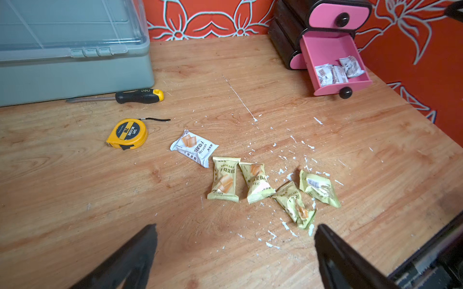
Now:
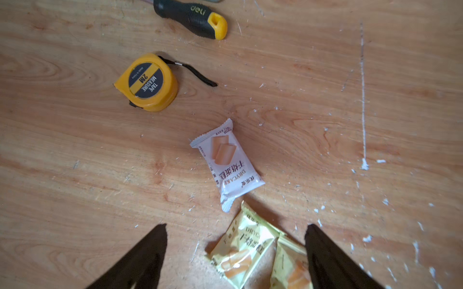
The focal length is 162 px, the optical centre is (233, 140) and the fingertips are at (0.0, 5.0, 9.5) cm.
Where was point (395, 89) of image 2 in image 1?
[249, 90]
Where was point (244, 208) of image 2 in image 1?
[215, 158]
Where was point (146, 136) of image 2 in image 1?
[138, 162]
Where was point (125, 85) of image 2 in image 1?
[115, 137]
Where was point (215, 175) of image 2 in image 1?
[192, 155]
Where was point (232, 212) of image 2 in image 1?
[210, 166]
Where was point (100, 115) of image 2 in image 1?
[97, 167]
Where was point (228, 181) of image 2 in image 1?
[200, 152]
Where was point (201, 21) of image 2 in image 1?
[149, 94]
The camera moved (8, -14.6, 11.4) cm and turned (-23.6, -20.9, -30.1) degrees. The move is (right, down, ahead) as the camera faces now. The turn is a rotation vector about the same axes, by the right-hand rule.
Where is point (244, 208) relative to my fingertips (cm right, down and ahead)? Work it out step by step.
In image 1: (215, 158)
Lens distortion: small
Corrected for the turn = (215, 158) rotated by (23.6, 20.9, 30.1) degrees = (285, 96)
Shift in y = 96 - 208 = -112 px
Pixels from centre = 96 - 140 = -44 px
Depth = (focal length * move down - pixels from centre * move ahead) / shift = (162 * (-14.6) - (-44) * 11.4) / (-112) = (-2365.2 - (-501.6)) / (-112) = -1863.6 / (-112) = 16.6 cm
Right of the camera ~ 1.2 cm
Down from the camera ~ 6.6 cm
From the fingertips = (right, down, depth) - fingertips = (1.2, 6.6, 16.6) - (0.0, 5.0, 9.5) = (1.2, 1.6, 7.1) cm
Would closing now pinch that exact spot? no
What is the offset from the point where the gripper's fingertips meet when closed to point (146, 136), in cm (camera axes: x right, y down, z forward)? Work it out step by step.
In image 1: (138, 162)
Lens distortion: small
Corrected for the turn = (138, 162) rotated by (23.6, 20.9, 30.1) degrees = (219, 64)
Shift in x = 219 - 146 = 73 px
Pixels from centre = 219 - 233 = -14 px
Depth = (focal length * move right - pixels from centre * move ahead) / shift = (162 * 8 - (-14) * 11.4) / 73 = (1296 - (-159.6)) / 73 = 1455.6 / 73 = 19.9 cm
Right of the camera = (x - centre x) * depth / focal length = (146 - 233) * 19.9 / 162 = -10.7 cm
Down from the camera = (y - centre y) * depth / focal length = (136 - 140) * 19.9 / 162 = -0.5 cm
From the fingertips = (right, down, depth) - fingertips = (-10.7, -0.5, 19.9) - (0.0, 5.0, 9.5) = (-10.7, -5.5, 10.4) cm
Would closing now pinch that exact spot? no
